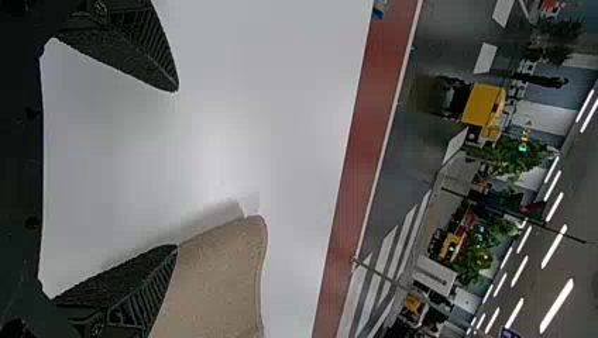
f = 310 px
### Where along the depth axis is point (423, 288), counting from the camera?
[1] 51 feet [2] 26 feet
2

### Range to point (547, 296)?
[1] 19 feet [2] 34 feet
1

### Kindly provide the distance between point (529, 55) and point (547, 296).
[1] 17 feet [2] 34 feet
2

